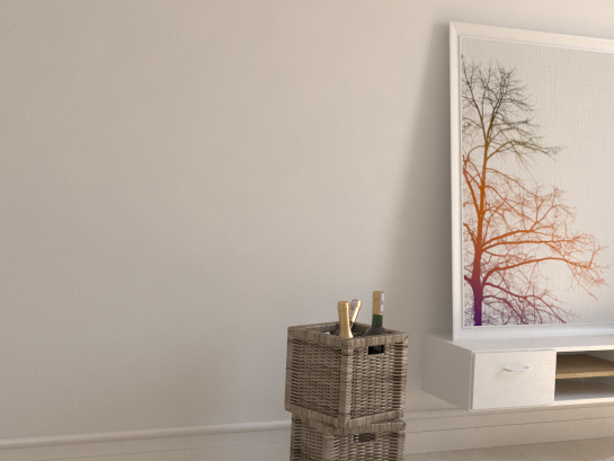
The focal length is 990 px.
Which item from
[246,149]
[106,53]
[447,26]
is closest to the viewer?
[106,53]

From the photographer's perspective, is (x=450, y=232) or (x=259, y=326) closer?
(x=259, y=326)

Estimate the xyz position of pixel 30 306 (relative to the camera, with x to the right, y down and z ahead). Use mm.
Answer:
(-868, 236, 3149)

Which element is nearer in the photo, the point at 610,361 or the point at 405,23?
the point at 405,23

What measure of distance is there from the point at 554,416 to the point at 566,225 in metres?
0.77

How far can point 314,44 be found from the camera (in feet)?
11.3

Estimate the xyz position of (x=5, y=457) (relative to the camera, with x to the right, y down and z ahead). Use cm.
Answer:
(-94, 70, 315)

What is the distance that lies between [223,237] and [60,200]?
561 millimetres

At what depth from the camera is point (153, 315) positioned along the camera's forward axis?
3.31 meters

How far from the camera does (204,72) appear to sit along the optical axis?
331 cm

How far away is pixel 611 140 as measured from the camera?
12.8ft

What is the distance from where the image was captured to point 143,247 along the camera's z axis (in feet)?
10.7

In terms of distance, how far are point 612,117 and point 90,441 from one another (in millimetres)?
2316

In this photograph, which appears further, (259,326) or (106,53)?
(259,326)

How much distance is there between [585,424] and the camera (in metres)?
4.04

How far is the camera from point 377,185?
3.60 metres

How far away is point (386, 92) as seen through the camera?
3.58 metres

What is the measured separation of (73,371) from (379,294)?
1009 millimetres

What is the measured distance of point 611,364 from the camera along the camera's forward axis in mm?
3800

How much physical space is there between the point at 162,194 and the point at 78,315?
0.47 metres

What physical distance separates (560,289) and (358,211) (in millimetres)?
858

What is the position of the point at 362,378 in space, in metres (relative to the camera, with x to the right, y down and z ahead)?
(0.17, 0.45, 3.06)

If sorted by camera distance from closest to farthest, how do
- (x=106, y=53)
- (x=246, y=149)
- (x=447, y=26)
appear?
(x=106, y=53)
(x=246, y=149)
(x=447, y=26)
